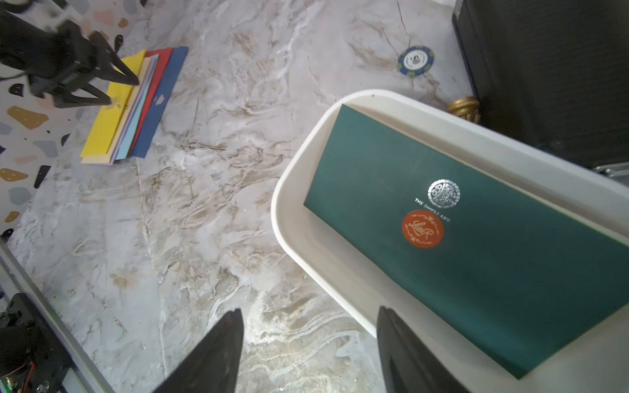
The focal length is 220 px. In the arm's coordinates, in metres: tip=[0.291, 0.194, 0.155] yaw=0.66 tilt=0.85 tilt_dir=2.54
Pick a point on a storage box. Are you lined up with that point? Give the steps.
Storage box: pixel (287, 207)
Where the gripper would land if it went straight down: (344, 303)
Offset right in the image: about -0.057 m
Offset up in the image: about 0.078 m
Image right, in the arm's axes = (cos(yaw), sin(yaw)) = (cos(0.66), sin(0.66)) = (0.790, 0.613)
Image up, in the arm's axes = (-sin(yaw), cos(yaw)) = (-0.613, 0.790)
Move = offset right * image right + offset up * image up = -0.057 * (0.790, 0.613) + 0.078 * (-0.613, 0.790) = (-0.093, 0.027) m
Target = tip + move = (0.291, 0.194) + (-0.093, 0.027) = (0.198, 0.221) m
Distance to move = sqrt((-0.093)^2 + 0.027^2) = 0.097 m
Lined up (within 0.02 m)? 0.097 >= 0.02, so no
